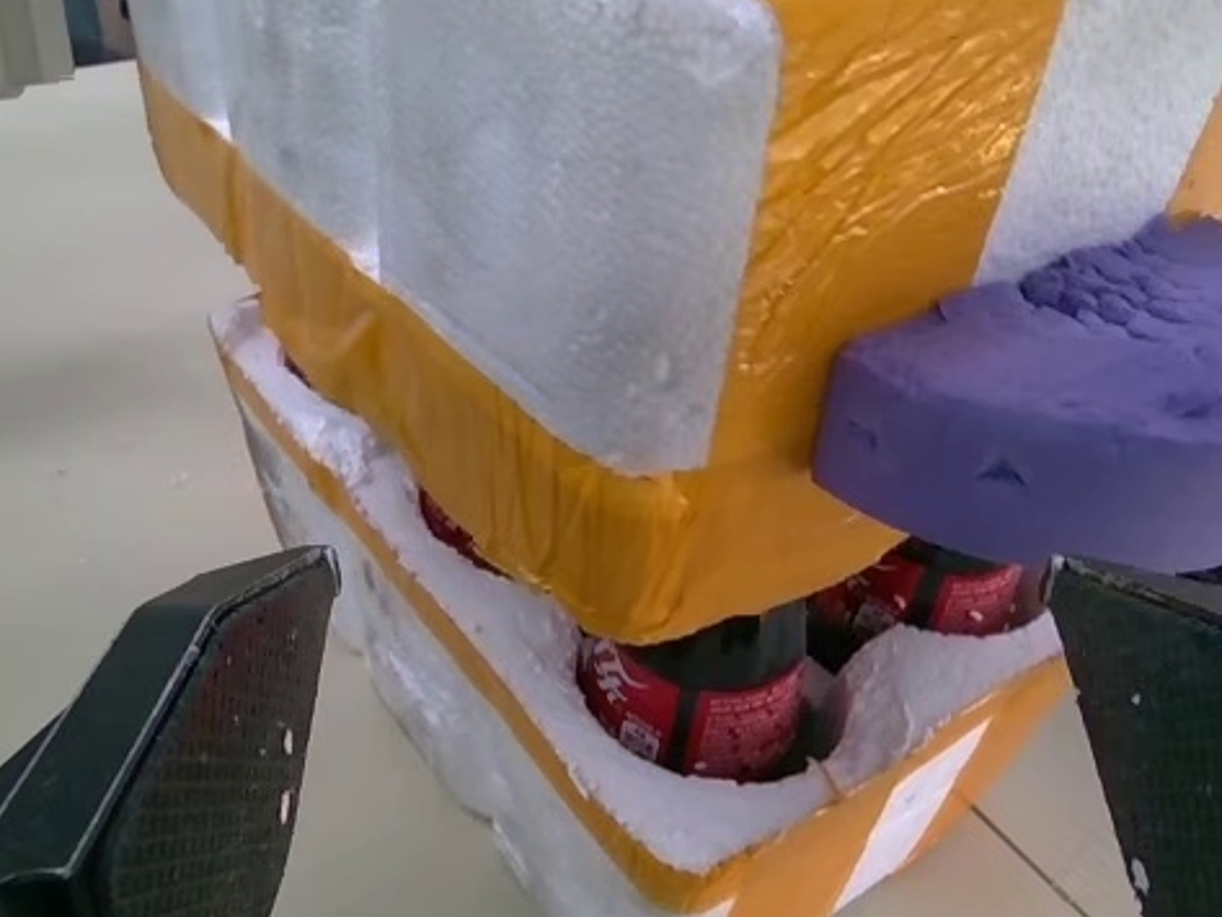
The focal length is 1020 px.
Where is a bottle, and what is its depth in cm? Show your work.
Position in the image: (706, 701)
Edges: (582, 690), (802, 690)
Size in the image = 802 - 582 = 220 px
Real size ~ 5.0 cm
Distance = focal length * real size / size in the image = 1020 * 5.0 / 220 = 23.2 cm
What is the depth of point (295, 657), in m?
0.091
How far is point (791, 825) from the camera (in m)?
0.217
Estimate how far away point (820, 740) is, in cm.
24.3
